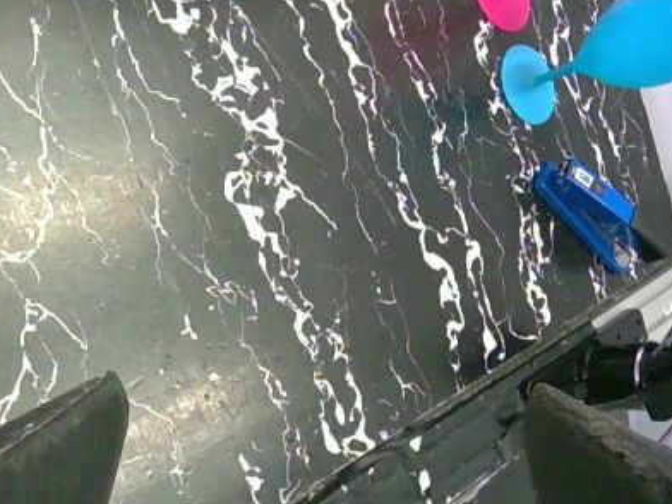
Comparing the spot at pixel (441, 4) with the spot at pixel (55, 187), the object at greater depth is the spot at pixel (441, 4).
Comparing the spot at pixel (14, 350) and the spot at pixel (326, 117), the smaller distance from the camera belongs to the spot at pixel (14, 350).
The camera sees the spot at pixel (666, 299) at a depth of twenty-nine inches.
Judging by eye, the spot at pixel (287, 220) is eighteen inches from the camera.
From the viewpoint of this photo, the spot at pixel (326, 42) is twenty inches away.
Measured in 3D, the distance from the spot at pixel (55, 187) to the spot at pixel (666, 299) is twenty-five inches.
